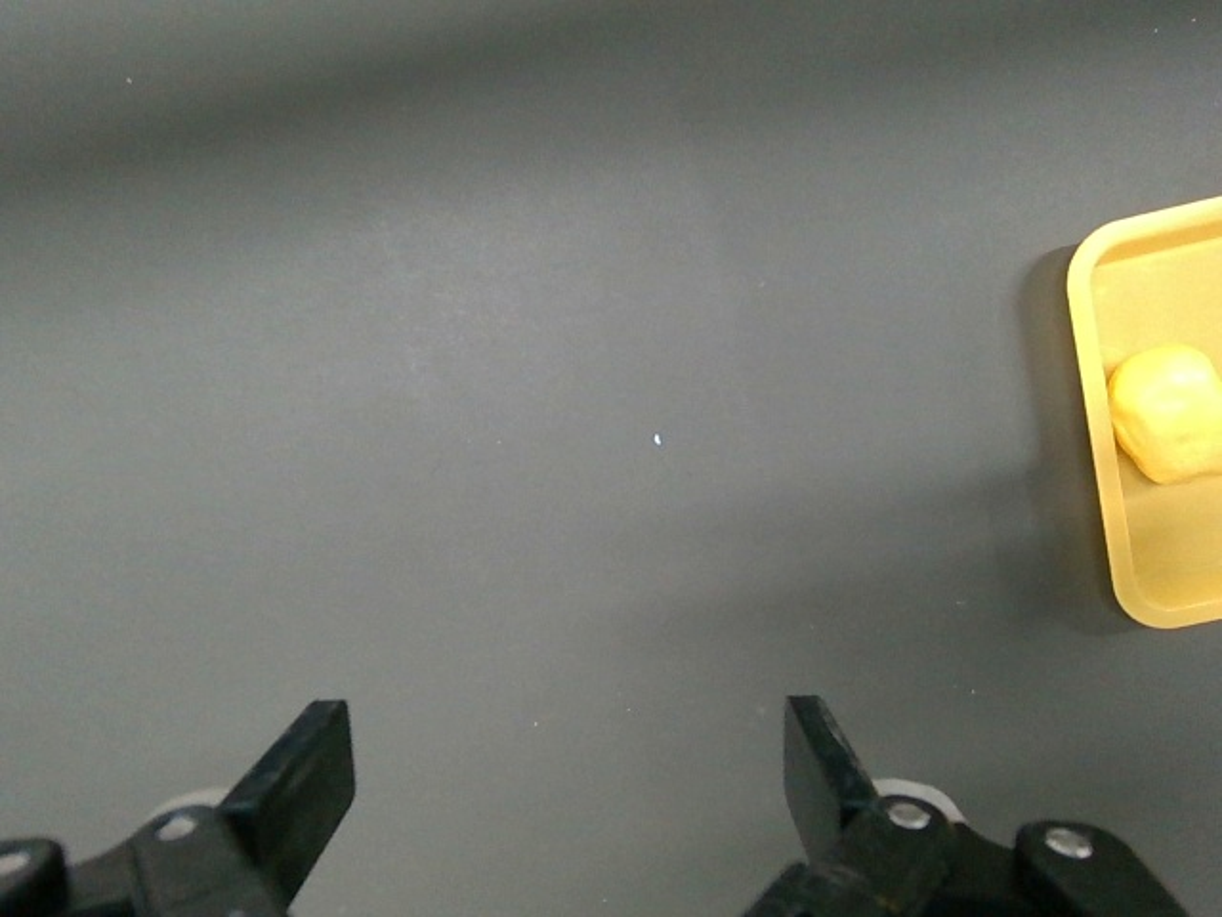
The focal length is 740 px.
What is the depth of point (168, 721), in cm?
53.4
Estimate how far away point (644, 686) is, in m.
0.522
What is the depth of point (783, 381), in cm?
49.4
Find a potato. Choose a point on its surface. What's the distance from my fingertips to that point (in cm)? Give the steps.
Where the fingertips would meet: pixel (570, 746), depth: about 16.4 cm
Potato: pixel (1165, 411), depth: about 45.1 cm
Forward = object depth - fingertip depth = 45.1 - 16.4 = 28.7 cm
Right of the fingertips: about 34.8 cm
Down from the fingertips: about -9.6 cm
Straight-line distance = sqrt(forward^2 + right^2 + down^2) = sqrt(28.7^2 + 34.8^2 + (-9.6)^2) = 46.1 cm
